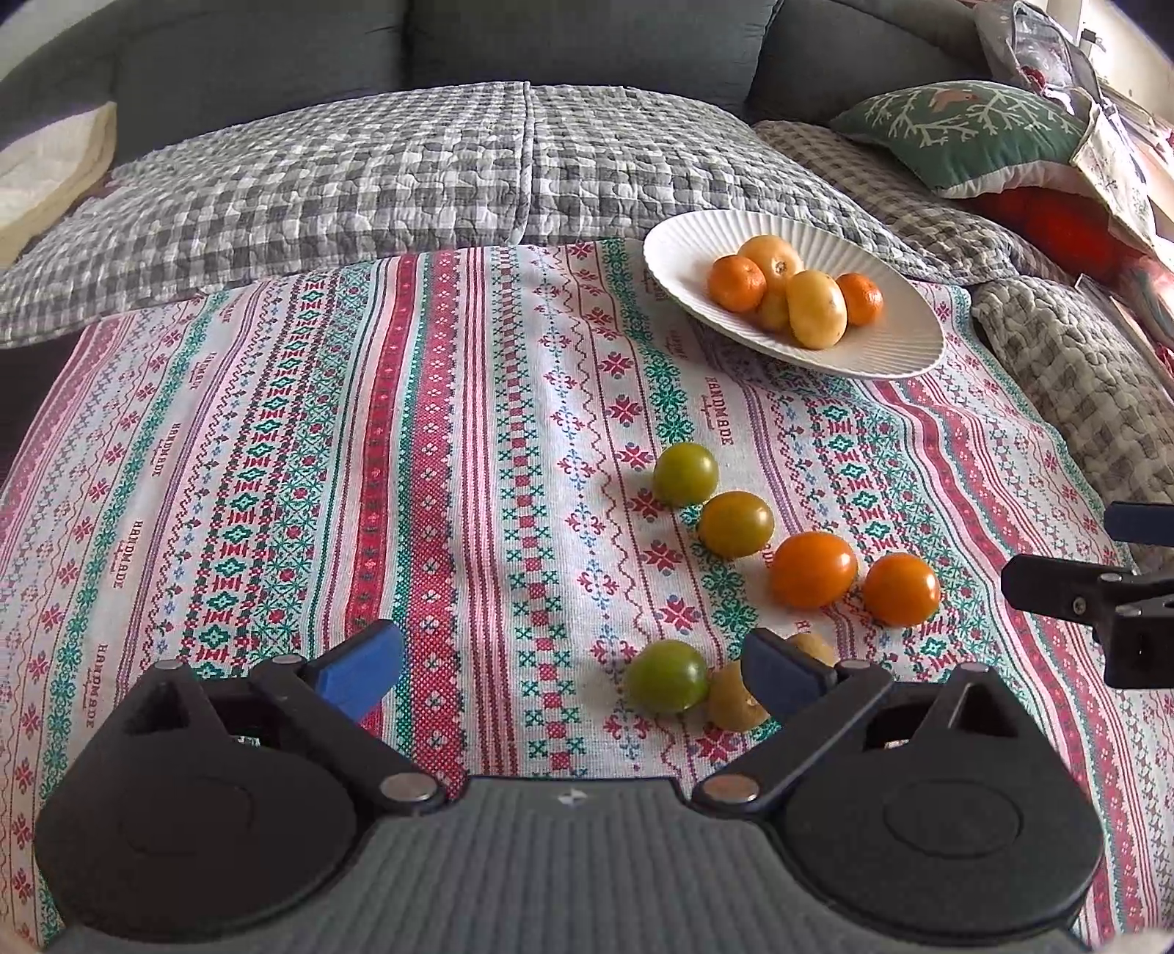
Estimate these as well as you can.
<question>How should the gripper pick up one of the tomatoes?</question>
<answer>Close the fingers gently around its sides so the soft fruit isn't squashed.</answer>
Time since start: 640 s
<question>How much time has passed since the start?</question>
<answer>640 s</answer>
<question>will need to grip the green tomato seen at x=666, y=676, how wide is it
Tell me briefly.</question>
<answer>Something like 30 mm.</answer>
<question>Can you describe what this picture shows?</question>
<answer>A black gripper with blue finger pads reaches over a colourful patterned cloth with tomatoes and potatoes on it, with a plate of produce and a grey sofa behind.</answer>
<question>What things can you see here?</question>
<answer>Tomatoes, potatoes, small oranges, a plate, a patterned cloth, cushions, a sofa and a gripper</answer>
